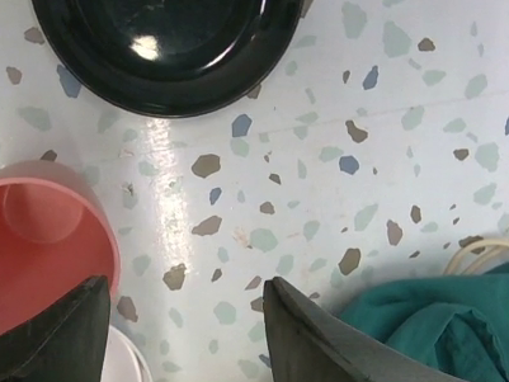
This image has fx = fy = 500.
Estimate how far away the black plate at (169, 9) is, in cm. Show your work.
Actual span ≈ 14.4 cm
Edges: (37, 15), (298, 15)
Apparent span = 298 − 37 = 261 px
Depth = focal length × actual span / apparent span = 500 × 14.4 / 261 = 27.6 cm
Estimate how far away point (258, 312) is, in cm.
35.9
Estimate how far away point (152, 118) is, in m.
0.303
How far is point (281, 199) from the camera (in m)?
0.336
